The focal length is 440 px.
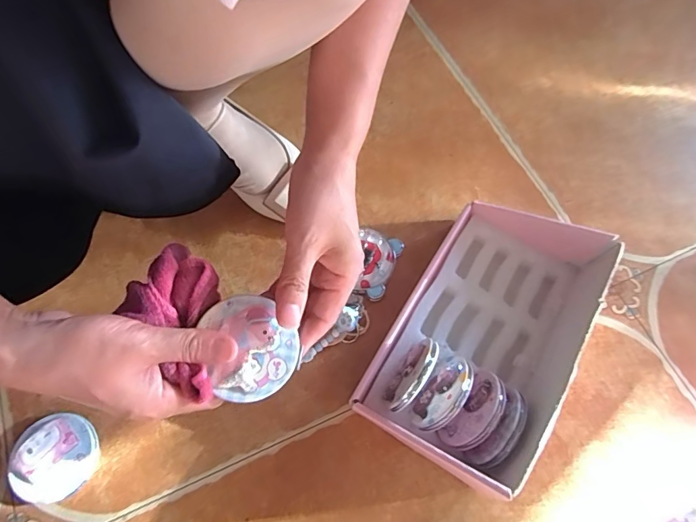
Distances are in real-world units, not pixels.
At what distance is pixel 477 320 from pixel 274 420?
0.22m

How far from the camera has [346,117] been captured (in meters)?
0.29

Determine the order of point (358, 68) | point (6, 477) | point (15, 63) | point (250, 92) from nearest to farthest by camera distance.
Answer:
point (15, 63), point (358, 68), point (6, 477), point (250, 92)

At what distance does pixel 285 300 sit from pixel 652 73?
615 millimetres

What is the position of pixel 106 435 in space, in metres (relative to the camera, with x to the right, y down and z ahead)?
(-0.219, 0.158, 0.395)

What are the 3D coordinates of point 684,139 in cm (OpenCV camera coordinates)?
(42.0, -15.2, 54.3)

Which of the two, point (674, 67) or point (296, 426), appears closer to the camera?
point (296, 426)

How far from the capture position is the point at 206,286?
0.974 ft

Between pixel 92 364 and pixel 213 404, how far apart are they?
8.1 centimetres

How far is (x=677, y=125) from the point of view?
0.55 m

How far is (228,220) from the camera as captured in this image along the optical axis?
479 millimetres

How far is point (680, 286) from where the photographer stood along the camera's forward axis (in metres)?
0.47

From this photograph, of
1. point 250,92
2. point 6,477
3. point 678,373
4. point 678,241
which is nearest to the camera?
point 6,477

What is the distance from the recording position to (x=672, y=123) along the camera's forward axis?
55.1 centimetres

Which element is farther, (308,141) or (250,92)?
(250,92)

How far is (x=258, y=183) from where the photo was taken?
45.4 centimetres

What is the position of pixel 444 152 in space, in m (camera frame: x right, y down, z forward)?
(0.118, -0.133, 0.531)

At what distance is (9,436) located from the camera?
39.4 centimetres

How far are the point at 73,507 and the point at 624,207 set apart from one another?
2.070ft

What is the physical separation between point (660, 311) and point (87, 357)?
0.52m

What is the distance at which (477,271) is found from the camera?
0.44m

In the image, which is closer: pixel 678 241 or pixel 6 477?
pixel 6 477

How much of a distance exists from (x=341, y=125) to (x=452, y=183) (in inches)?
9.97
